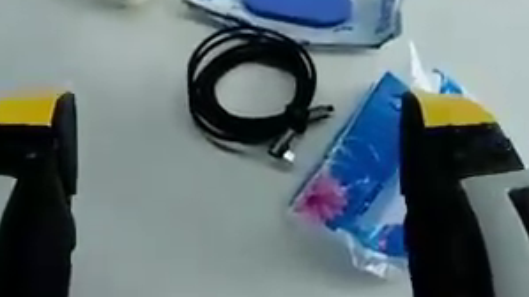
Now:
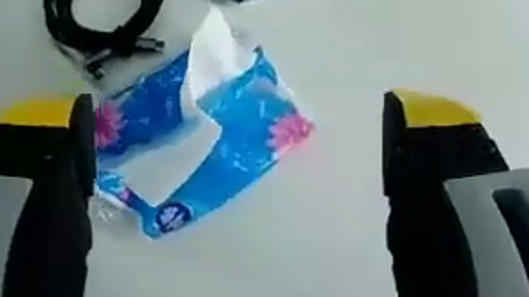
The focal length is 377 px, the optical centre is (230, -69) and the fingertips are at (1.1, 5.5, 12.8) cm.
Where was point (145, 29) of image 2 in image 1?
[311, 100]
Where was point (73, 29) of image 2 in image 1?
[235, 122]
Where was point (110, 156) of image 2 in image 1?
[355, 217]
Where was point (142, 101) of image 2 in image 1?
[354, 164]
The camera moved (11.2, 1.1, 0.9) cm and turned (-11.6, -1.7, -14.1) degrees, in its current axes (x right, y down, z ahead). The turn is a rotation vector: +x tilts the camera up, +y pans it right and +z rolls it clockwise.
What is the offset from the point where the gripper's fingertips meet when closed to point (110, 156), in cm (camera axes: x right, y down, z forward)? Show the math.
Match in image 1: (355, 217)
Lens distortion: too large to triangulate
Depth by eye ~ 19.6 cm
Right of the camera ~ -7.5 cm
Down from the camera ~ 14.1 cm
From the fingertips = (right, down, depth) - fingertips = (-7.5, 14.1, 19.6) - (1.1, 5.5, 12.8) = (-8.6, 8.6, 6.8) cm
Between the fingers? no
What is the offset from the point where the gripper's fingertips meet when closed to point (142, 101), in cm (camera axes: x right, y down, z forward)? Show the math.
Match in image 1: (354, 164)
Lens distortion: too large to triangulate
Depth by eye ~ 22.9 cm
Right of the camera ~ -5.9 cm
Down from the camera ~ 11.4 cm
From the fingertips = (right, down, depth) - fingertips = (-5.9, 11.4, 22.9) - (1.1, 5.5, 12.8) = (-7.0, 5.9, 10.1) cm
Between the fingers? no
